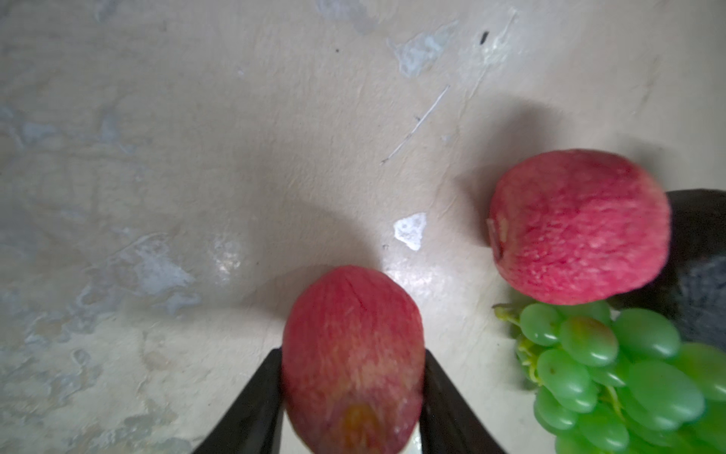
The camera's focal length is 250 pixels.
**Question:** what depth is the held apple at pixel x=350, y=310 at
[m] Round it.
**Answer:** approximately 0.08 metres

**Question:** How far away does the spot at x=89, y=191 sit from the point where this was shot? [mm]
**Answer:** approximately 93 millimetres

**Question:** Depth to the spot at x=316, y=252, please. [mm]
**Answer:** approximately 115 millimetres

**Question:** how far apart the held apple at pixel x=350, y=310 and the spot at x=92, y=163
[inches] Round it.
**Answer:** approximately 4 inches

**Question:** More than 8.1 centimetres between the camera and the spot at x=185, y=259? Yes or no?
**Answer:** yes

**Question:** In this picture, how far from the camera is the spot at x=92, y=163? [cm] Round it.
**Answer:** approximately 9 centimetres

